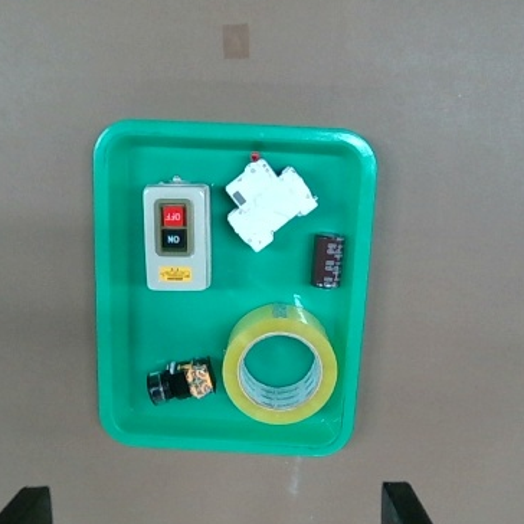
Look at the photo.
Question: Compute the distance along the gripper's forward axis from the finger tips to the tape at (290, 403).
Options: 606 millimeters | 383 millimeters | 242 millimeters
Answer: 383 millimeters

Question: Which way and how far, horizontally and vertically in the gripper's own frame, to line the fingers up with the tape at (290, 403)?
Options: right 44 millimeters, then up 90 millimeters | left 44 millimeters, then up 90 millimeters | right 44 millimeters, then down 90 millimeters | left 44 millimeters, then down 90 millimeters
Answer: right 44 millimeters, then down 90 millimeters

